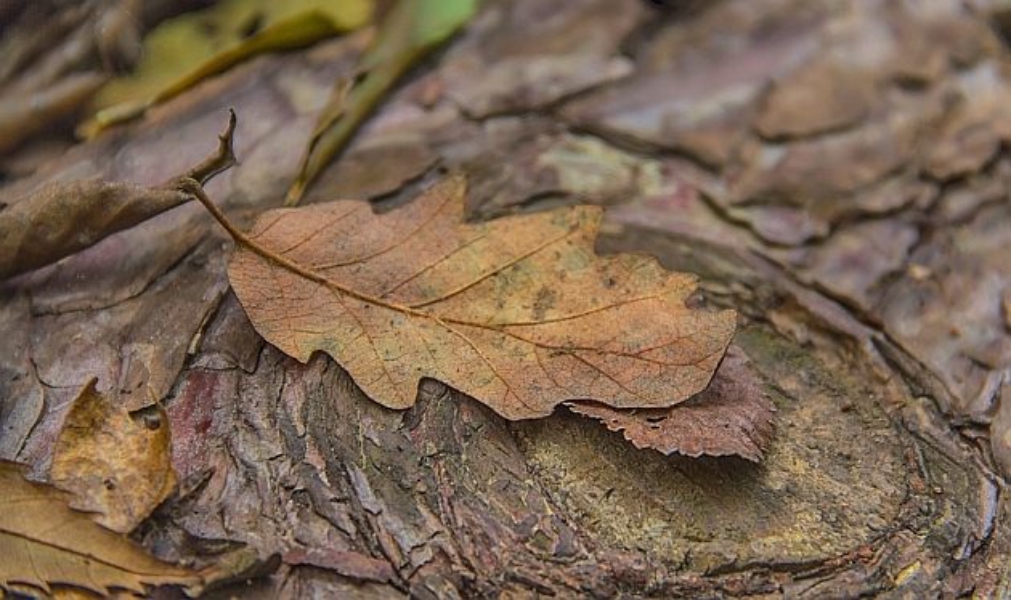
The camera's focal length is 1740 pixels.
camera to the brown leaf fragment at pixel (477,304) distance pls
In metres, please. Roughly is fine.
I'd estimate 0.24 metres.
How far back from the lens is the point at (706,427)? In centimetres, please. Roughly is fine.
22 centimetres, roughly.
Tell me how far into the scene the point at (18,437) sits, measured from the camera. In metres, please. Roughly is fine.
Depth: 0.23 metres.
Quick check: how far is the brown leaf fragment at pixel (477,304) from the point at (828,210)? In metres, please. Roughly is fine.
The distance is about 0.07 metres.
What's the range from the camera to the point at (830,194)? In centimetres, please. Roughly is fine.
The point at (830,194) sits about 28 centimetres away.
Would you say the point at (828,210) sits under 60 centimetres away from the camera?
Yep
